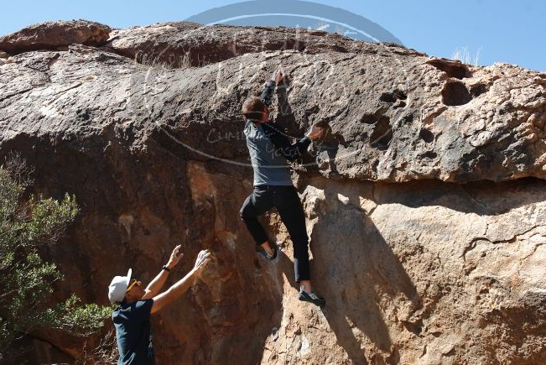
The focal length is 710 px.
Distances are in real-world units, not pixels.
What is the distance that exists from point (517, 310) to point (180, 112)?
11.6 ft

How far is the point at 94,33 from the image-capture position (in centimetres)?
1003

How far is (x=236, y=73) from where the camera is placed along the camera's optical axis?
21.5ft

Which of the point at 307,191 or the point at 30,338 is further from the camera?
the point at 30,338

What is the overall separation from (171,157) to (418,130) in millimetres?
2566

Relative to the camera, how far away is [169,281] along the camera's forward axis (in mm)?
6909

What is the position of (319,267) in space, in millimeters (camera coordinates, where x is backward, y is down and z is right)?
(-5731, 686, 374)

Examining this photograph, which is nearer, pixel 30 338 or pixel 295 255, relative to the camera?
pixel 295 255

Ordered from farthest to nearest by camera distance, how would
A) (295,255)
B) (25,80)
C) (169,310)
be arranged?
1. (25,80)
2. (169,310)
3. (295,255)

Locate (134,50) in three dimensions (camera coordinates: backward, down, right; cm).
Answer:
(-989, -184, -193)

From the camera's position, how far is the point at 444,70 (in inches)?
222

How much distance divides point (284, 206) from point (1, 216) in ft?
9.56

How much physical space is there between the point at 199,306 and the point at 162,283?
5.17 ft

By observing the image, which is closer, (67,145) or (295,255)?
(295,255)

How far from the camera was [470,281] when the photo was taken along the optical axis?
15.4 ft

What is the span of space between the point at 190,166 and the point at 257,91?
1011mm

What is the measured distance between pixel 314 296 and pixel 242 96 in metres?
1.90

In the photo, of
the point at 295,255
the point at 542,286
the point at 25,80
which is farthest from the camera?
the point at 25,80

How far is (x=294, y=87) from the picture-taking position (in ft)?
19.8

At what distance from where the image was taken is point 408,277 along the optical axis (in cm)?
508

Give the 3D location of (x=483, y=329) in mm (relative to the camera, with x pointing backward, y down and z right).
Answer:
(-4655, 967, 1388)

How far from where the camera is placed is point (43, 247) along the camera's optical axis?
7550 millimetres

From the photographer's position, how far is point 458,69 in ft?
18.8
